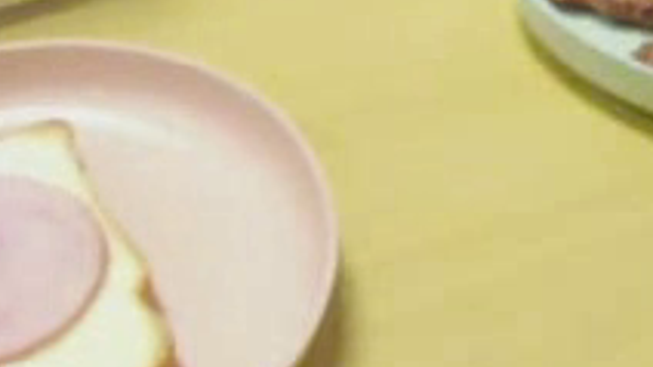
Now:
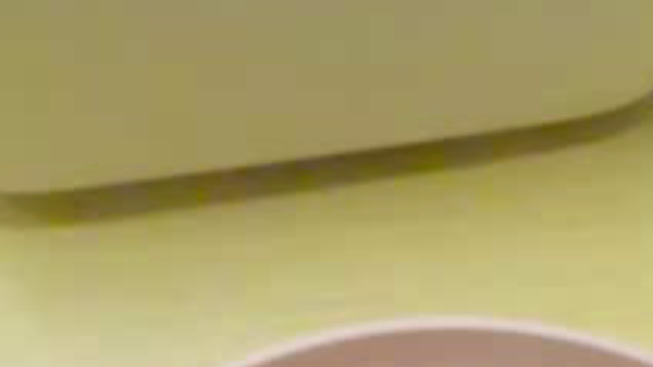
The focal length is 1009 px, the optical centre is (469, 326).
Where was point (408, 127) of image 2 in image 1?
out of view
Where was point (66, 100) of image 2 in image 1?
out of view
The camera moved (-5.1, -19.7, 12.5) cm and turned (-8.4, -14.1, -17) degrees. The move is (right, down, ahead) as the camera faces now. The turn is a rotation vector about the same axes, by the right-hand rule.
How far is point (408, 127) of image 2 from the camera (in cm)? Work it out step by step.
Same point in image 1: out of view, so can't triangulate
Depth by eye ≈ 25.6 cm
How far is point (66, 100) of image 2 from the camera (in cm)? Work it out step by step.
Same point in image 1: out of view, so can't triangulate
Depth by eye ≈ 21.0 cm
